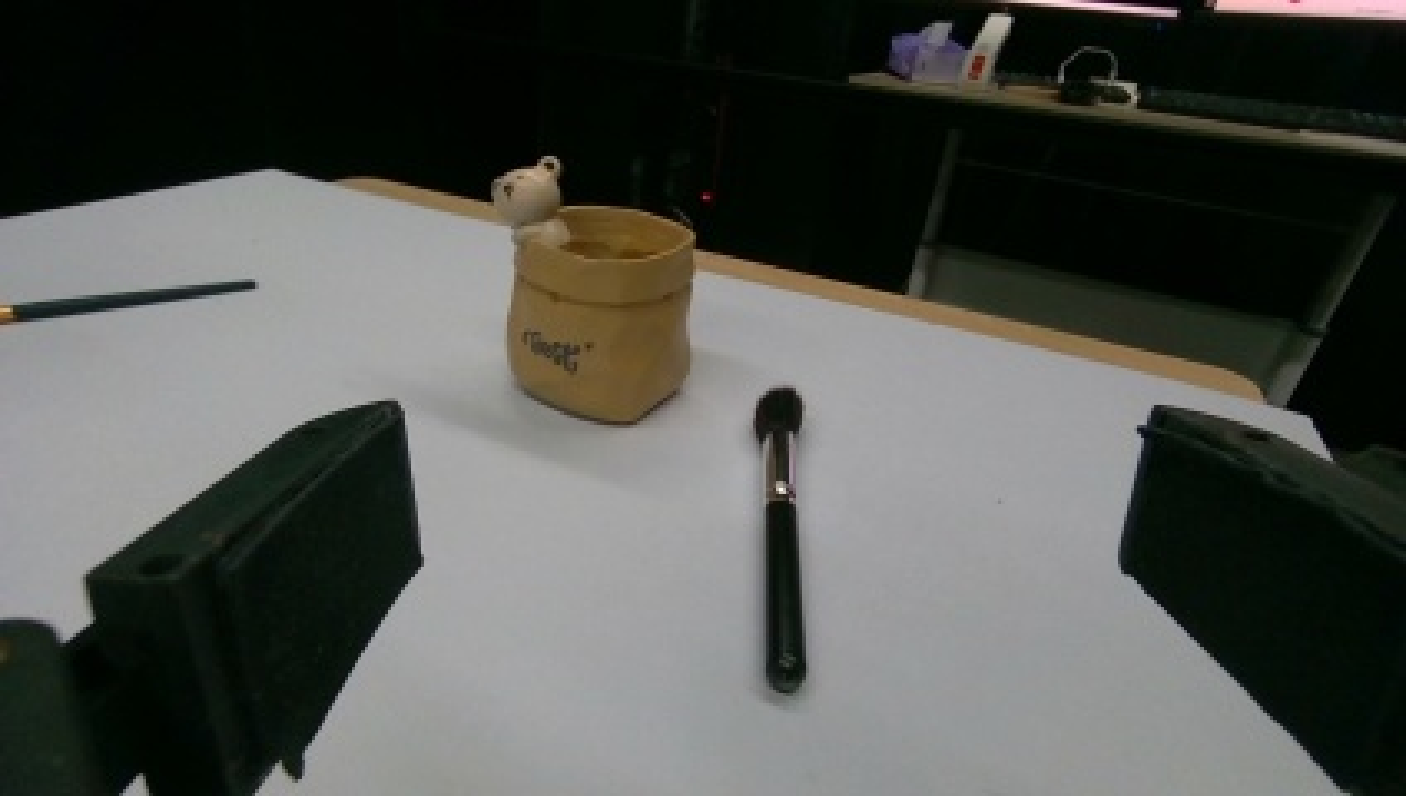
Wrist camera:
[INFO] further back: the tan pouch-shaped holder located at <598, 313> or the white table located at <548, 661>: tan pouch-shaped holder
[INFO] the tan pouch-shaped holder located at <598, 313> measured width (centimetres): 7.5
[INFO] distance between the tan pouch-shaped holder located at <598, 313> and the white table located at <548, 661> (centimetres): 13.9
